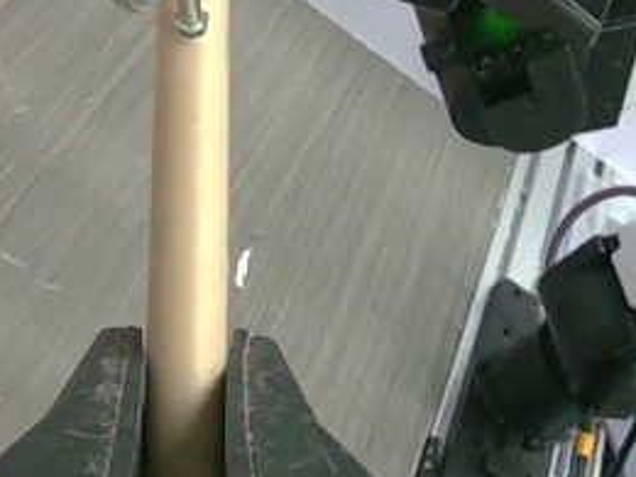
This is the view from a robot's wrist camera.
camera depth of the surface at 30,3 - 27.1 inches
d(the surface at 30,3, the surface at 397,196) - 11.5 inches
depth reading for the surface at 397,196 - 30.6 inches
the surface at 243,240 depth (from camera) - 26.5 inches
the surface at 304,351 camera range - 25.4 inches
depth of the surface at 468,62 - 14.0 inches
